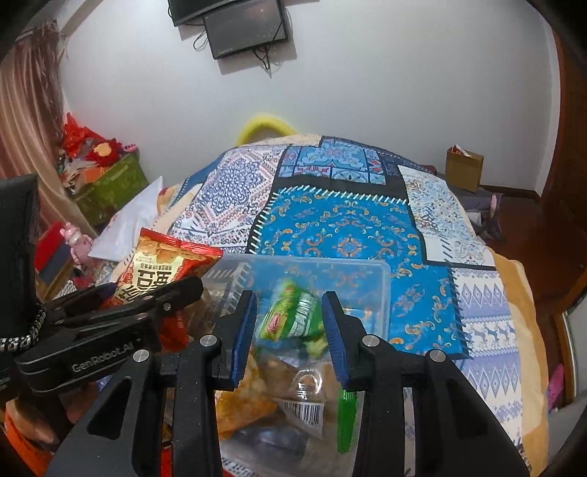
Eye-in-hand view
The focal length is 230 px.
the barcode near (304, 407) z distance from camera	4.5 in
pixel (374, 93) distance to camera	36.1 in
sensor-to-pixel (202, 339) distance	3.0 in
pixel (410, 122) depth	38.4 in
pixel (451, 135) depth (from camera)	37.3 in
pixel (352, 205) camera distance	12.9 in
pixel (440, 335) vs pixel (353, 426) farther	Pixel (440, 335)
